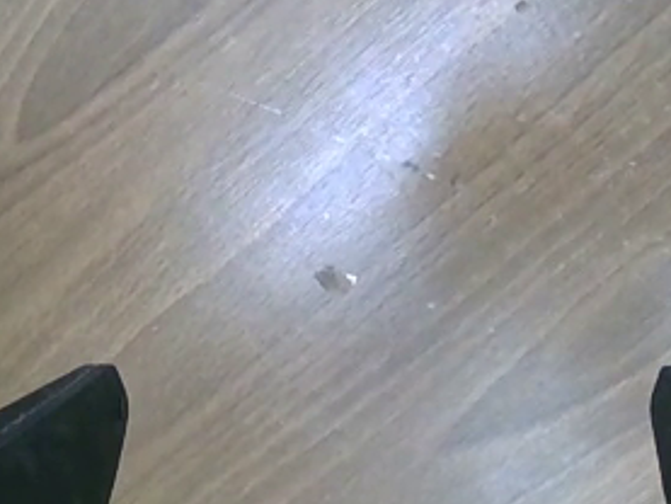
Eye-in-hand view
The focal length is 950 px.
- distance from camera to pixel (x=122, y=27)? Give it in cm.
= 26.3
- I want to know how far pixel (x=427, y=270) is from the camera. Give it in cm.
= 25.6
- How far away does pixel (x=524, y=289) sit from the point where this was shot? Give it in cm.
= 24.9
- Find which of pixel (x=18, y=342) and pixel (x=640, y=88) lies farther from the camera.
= pixel (x=18, y=342)
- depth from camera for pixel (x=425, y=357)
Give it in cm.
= 26.2
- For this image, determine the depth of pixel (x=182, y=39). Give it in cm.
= 25.9
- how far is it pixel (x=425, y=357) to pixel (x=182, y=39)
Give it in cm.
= 10.8
